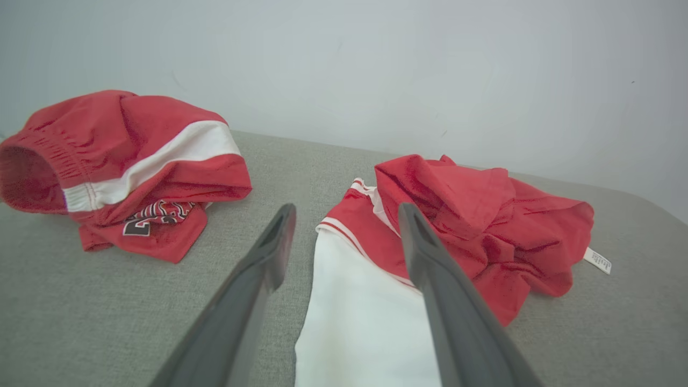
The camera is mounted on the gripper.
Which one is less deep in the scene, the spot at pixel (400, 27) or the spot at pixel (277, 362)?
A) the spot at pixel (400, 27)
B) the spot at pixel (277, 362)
B
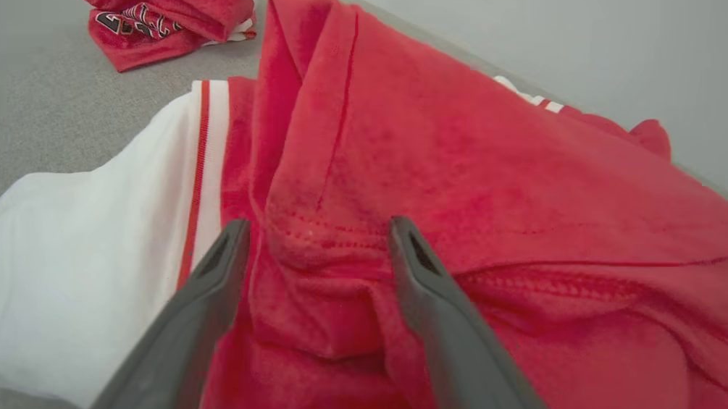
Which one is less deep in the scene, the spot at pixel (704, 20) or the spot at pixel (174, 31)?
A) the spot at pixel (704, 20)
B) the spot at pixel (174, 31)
B
